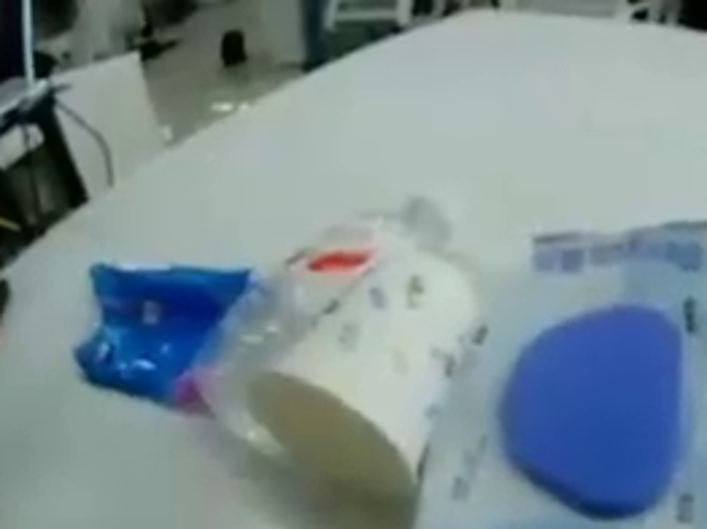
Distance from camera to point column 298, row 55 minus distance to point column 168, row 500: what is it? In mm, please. 4097
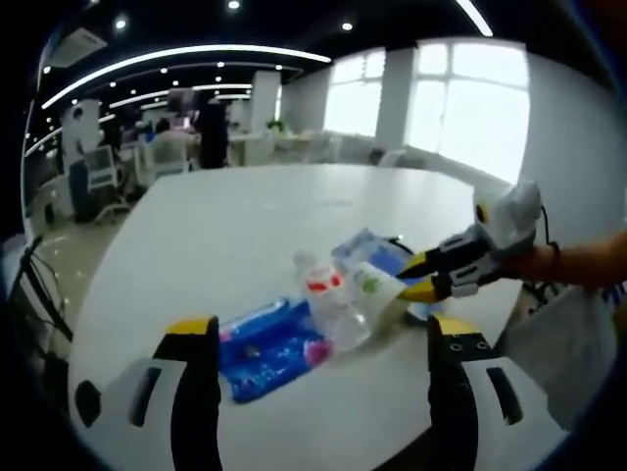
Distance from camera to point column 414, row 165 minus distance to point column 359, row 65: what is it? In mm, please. -452
